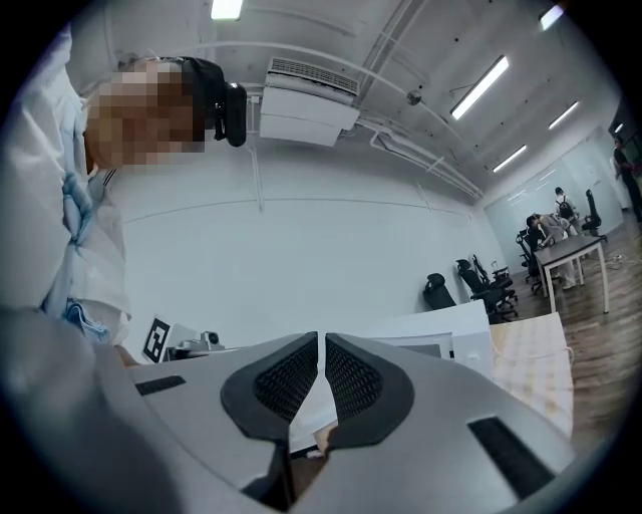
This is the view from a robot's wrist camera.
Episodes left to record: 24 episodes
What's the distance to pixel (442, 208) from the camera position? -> 2.50 m
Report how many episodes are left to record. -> There are 24 episodes left to record.
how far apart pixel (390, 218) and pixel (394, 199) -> 0.41 m
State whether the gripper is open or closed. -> Slightly open
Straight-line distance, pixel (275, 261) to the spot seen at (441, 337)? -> 1.03 m
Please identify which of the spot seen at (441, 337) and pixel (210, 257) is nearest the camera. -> The spot seen at (441, 337)
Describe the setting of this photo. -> It is an indoor room with white walls, ceiling lights and a wood-look floor.
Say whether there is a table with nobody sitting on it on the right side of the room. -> Yes, there is a table on the right side of the room.
